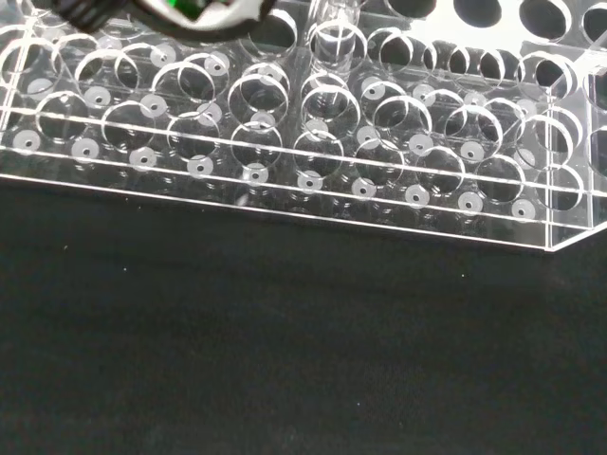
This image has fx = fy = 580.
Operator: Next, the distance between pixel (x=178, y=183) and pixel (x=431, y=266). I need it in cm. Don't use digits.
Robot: eleven centimetres
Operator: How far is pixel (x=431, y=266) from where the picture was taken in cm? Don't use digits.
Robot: twenty-five centimetres
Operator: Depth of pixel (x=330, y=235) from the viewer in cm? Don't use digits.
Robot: twenty-five centimetres
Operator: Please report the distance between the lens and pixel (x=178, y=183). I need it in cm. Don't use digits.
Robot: twenty-five centimetres
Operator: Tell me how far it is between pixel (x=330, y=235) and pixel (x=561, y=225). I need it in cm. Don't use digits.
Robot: ten centimetres
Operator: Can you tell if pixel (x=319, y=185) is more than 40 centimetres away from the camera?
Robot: no
